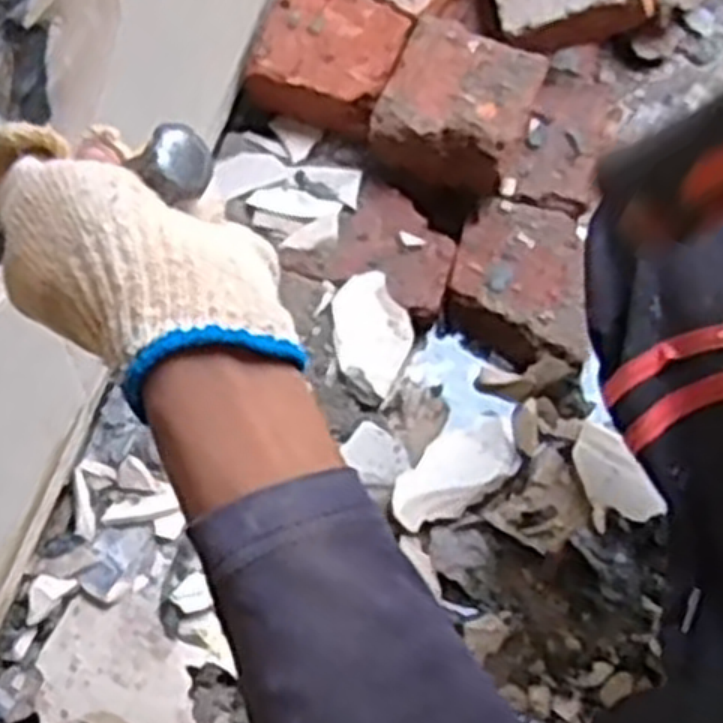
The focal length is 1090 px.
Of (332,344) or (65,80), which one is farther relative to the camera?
(332,344)

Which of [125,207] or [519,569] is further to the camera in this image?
[519,569]

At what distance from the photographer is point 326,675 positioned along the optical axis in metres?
0.305

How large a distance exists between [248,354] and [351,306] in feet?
1.446

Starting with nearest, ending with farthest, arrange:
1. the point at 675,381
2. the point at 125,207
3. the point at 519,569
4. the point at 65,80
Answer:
1. the point at 125,207
2. the point at 65,80
3. the point at 675,381
4. the point at 519,569

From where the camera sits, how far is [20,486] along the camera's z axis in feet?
1.999

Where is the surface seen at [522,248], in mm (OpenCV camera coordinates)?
(116, -83, 807)

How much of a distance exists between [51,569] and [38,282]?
401mm

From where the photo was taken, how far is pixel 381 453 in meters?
0.741

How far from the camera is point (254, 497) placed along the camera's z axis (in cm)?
31.5

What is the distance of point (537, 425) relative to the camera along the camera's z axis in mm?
788

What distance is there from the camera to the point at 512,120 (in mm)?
784

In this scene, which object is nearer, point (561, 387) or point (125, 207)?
point (125, 207)

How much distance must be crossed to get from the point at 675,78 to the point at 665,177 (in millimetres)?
665

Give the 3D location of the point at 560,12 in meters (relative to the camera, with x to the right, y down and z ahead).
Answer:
(0.143, -0.255, 0.808)

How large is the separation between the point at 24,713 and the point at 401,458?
0.293 m

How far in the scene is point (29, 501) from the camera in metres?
0.621

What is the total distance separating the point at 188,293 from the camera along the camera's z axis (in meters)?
0.321

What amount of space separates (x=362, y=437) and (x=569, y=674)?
0.660ft

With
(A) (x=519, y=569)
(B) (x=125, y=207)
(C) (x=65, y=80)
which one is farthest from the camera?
(A) (x=519, y=569)

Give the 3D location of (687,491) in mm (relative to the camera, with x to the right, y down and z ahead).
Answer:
(164, 66, 573)

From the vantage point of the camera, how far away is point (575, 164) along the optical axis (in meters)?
0.836

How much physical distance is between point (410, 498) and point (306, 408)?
406 millimetres
